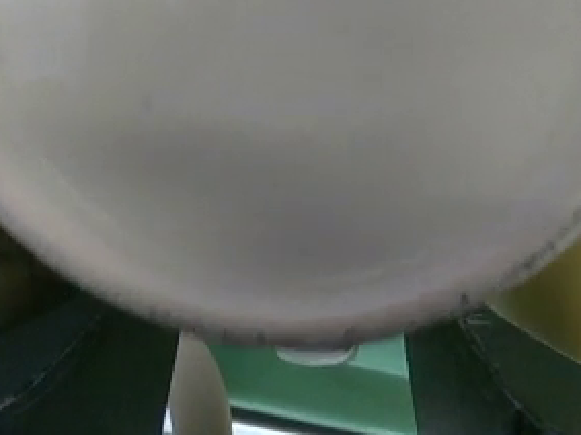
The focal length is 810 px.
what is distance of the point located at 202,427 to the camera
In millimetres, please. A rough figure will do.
216
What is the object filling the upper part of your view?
It is a pale, round piece of dishware with a curved rim, like a plate or bowl.
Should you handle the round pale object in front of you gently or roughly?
Gently
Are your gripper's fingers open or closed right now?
Open, with the fingers apart
